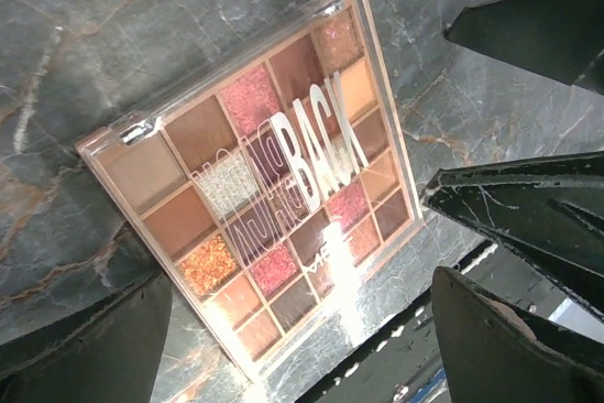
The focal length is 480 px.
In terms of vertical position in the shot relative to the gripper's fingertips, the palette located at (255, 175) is further up.
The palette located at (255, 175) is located 4 centimeters from the end effector's fingertips.
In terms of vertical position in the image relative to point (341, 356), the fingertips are further up.
